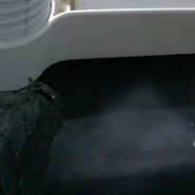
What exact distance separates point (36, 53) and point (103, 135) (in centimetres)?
4.1

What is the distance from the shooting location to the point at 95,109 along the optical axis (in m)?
0.164

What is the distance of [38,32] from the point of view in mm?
146

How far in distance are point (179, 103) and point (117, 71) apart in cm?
3.2

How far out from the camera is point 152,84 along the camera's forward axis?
17.7 cm

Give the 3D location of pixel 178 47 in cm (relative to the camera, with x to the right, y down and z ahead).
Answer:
(3.9, -2.3, 18.2)

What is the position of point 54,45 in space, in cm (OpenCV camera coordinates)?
(-1.8, -2.1, 16.3)

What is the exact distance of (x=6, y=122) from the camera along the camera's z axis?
0.262 ft

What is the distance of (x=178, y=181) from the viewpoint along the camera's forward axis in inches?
6.09

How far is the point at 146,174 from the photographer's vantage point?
15.2 centimetres

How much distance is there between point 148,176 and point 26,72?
62mm

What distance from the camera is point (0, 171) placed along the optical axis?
0.072m

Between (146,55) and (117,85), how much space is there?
0.021 meters

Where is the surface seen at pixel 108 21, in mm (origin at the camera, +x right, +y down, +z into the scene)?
(4, -31, 157)

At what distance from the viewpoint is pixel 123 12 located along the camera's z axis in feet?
0.505

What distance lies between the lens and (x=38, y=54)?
154 mm
